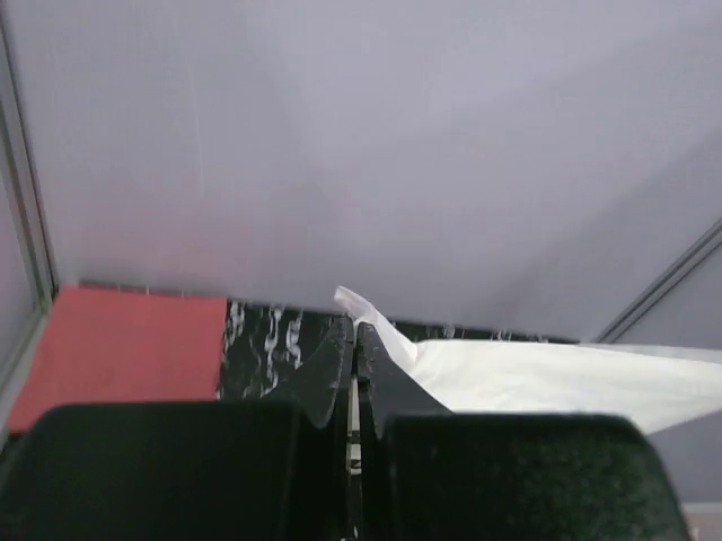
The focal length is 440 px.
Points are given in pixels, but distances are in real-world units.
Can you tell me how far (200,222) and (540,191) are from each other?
57.2cm

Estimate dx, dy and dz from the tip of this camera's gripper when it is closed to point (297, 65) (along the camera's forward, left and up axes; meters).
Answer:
(0.408, 0.081, 0.285)

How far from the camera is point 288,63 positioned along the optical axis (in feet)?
1.816

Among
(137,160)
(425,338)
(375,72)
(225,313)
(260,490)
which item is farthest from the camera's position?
(425,338)

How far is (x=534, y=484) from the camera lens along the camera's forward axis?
0.030 meters

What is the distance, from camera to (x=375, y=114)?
617 millimetres

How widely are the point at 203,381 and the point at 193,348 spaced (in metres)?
0.064

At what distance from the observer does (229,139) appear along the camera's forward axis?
2.012 ft

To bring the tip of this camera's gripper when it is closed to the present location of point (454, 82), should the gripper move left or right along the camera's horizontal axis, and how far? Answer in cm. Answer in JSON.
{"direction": "right", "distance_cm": 12.7}

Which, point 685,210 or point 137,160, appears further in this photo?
point 685,210

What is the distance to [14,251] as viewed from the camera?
2.064ft

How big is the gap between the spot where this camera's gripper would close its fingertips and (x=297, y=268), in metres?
0.669

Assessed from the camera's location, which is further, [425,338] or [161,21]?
[425,338]

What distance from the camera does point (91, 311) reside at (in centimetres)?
69.5

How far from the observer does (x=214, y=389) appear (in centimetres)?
68.3

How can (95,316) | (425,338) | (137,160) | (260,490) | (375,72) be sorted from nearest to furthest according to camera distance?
(260,490) → (375,72) → (137,160) → (95,316) → (425,338)

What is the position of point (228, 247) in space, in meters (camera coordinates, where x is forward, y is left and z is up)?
(0.751, 0.229, 0.047)

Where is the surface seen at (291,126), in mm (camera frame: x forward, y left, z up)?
(613, 99, 207)

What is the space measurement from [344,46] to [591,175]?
469mm

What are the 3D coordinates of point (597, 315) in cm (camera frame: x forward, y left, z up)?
(103.7, -55.7, -9.6)

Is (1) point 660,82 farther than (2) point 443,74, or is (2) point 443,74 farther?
(1) point 660,82

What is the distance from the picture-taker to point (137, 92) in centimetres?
55.4

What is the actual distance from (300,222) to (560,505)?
0.722 meters

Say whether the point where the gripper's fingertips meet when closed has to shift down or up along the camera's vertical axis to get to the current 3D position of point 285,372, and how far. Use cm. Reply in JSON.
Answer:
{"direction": "down", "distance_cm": 15.1}

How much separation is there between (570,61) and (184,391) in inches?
28.45

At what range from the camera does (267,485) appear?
0.030 metres

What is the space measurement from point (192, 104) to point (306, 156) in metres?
0.167
